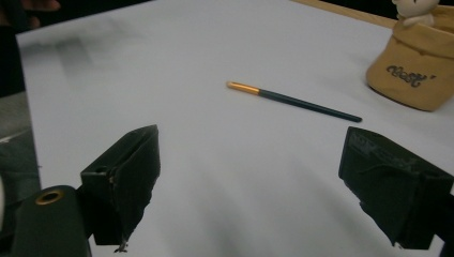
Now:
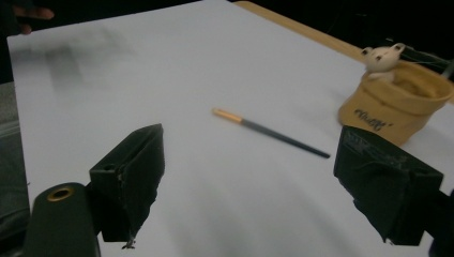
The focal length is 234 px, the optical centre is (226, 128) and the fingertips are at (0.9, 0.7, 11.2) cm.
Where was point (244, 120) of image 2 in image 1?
[262, 90]
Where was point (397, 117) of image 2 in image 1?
[441, 66]
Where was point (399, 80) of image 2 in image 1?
[440, 27]
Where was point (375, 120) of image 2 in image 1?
[413, 74]
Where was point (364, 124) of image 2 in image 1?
[400, 82]
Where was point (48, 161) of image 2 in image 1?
[59, 145]
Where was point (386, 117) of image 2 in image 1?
[426, 69]
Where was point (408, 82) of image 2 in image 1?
[449, 29]
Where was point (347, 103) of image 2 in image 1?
[377, 61]
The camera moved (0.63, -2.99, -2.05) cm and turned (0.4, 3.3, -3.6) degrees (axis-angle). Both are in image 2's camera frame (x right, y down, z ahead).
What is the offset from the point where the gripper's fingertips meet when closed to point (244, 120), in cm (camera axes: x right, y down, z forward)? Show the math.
Match in image 1: (262, 90)
Lens distortion: small
Corrected for the turn = (262, 90) rotated by (-0.4, -3.3, 3.6) degrees = (251, 94)
Disparity in y = 94 − 120 = -26 px
Pixels from centre = 94 − 128 = -34 px
Depth = (focal length × move down − pixels from centre × move ahead) ÷ disparity = (234 × (-2.99) − (-34) × (-2.05)) ÷ (-26) = (-699.66 − 69.7) ÷ (-26) = -769.36 ÷ (-26) = 29.6 cm
Right of the camera = (x − centre x) × depth ÷ focal length = (244 − 226) × 29.6 ÷ 234 = 2.3 cm
Down from the camera = (y − centre y) × depth ÷ focal length = (120 − 128) × 29.6 ÷ 234 = -1.0 cm
Offset = (right, down, depth) − fingertips = (2.3, -1.0, 29.6) − (0.9, 0.7, 11.2) = (1.4, -1.7, 18.4) cm
Would closing now pinch that exact spot? no
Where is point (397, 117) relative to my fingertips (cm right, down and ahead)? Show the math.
Match in image 1: (441, 66)
Lens distortion: small
Corrected for the turn = (441, 66) rotated by (-0.4, -3.3, 3.6) degrees = (420, 83)
Disparity in y = 83 − 117 = -34 px
Pixels from centre = 83 − 128 = -45 px
Depth = (focal length × move down − pixels from centre × move ahead) ÷ disparity = (234 × (-2.99) − (-45) × (-2.05)) ÷ (-34) = (-699.66 − 92.25) ÷ (-34) = -791.91 ÷ (-34) = 23.3 cm
Right of the camera ≈ 17.3 cm
Down from the camera ≈ -1.1 cm
Offset = (right, down, depth) − fingertips = (17.3, -1.1, 23.3) − (0.9, 0.7, 11.2) = (16.4, -1.8, 12.1) cm
Would closing now pinch that exact spot? no
